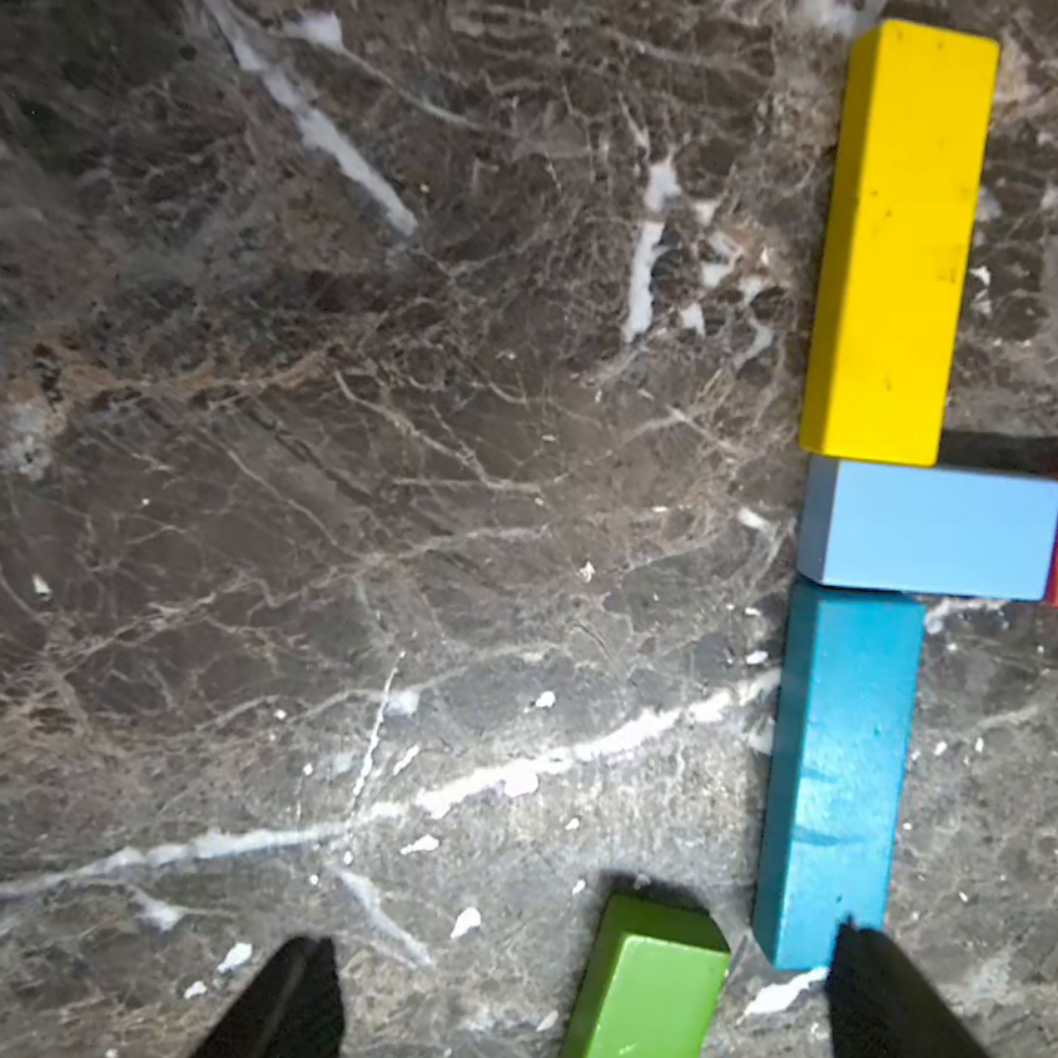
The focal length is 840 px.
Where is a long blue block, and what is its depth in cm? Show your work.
Pixel: (855, 635)
Edges: (814, 967), (860, 592)
Apparent size = √((860 - 814)² + (967 - 592)²) = 378 px
True size ≈ 9.0 cm
Distance from the camera = focal length · true size / apparent size = 840 · 9.0 / 378 = 20.0 cm
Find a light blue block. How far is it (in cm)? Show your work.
Pixel: (938, 531)
Edges: (802, 519), (1055, 542)
Apparent size = √((1055 - 802)² + (542 - 519)²) = 254 px
True size ≈ 6.3 cm
Distance from the camera = focal length · true size / apparent size = 840 · 6.3 / 254 = 20.8 cm
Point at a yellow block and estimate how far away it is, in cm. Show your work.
Pixel: (922, 71)
Edges: (828, 233), (967, 253)
Apparent size = √((967 - 828)² + (253 - 233)²) = 140 px
True size ≈ 3.2 cm
Distance from the camera = focal length · true size / apparent size = 840 · 3.2 / 140 = 19.2 cm
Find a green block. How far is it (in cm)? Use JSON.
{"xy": [654, 979], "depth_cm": 20.2}
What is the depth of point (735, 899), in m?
0.220
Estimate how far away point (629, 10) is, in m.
0.185
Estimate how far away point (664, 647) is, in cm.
20.6
